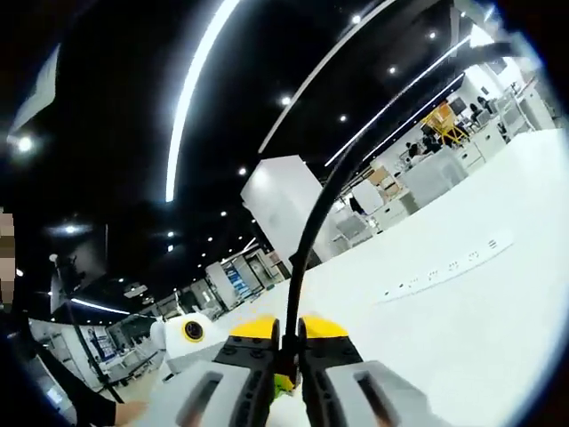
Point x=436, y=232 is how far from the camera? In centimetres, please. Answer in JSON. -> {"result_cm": 38.5}
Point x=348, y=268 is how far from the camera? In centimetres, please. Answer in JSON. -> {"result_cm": 71.2}
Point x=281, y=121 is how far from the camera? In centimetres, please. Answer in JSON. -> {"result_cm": 266.7}
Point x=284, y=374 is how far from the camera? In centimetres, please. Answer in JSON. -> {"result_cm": 8.5}
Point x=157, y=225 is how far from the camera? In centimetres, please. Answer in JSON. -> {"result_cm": 325.2}
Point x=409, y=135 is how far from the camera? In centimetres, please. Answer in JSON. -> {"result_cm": 439.0}
